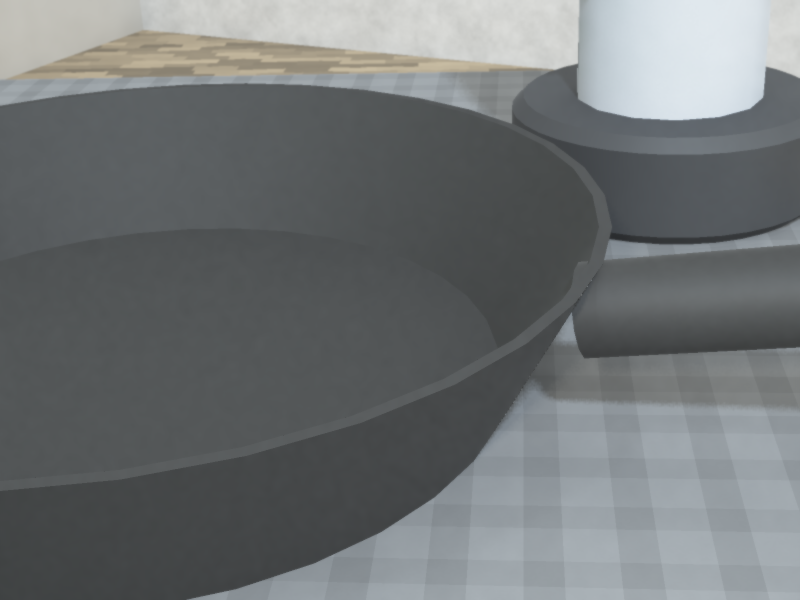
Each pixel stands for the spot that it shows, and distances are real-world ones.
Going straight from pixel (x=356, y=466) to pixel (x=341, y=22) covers 339 cm.
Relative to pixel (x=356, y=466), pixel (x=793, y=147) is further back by 16 cm.
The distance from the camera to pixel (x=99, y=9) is 369 cm.
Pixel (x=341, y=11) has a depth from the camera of 351 cm.
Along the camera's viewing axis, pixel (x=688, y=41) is 39 cm out.
